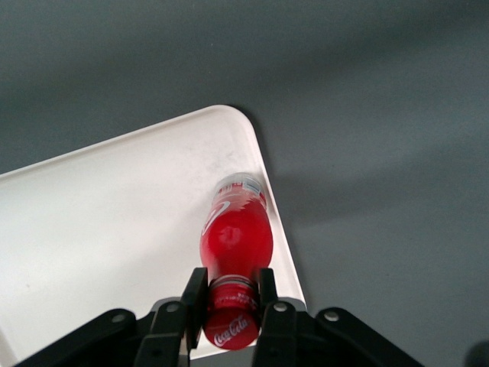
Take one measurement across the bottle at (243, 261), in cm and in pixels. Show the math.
Physical size ≈ 4.2 cm
Endpoints: (202, 261), (270, 261)
Size in the image = 270 - 202 = 68 px
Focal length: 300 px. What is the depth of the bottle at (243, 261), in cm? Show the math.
Distance from the camera = focal length × physical size / size in the image = 300 × 4.2 / 68 = 18.5 cm
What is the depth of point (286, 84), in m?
0.28
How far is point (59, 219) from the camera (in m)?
0.32
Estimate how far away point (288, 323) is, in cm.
9.8
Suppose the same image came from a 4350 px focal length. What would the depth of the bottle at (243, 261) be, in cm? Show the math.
Distance from the camera = focal length × physical size / size in the image = 4350 × 4.2 / 68 = 268.7 cm
